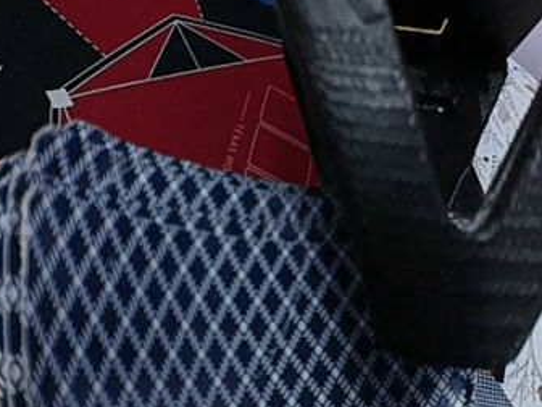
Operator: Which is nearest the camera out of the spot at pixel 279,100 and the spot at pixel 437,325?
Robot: The spot at pixel 437,325
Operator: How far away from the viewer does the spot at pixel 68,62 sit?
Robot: Approx. 30.7 centimetres
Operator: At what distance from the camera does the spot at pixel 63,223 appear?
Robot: Approx. 5.4 centimetres
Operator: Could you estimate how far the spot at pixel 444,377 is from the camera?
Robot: Approx. 6.8 centimetres
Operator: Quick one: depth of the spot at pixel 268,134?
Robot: Approx. 37.0 centimetres
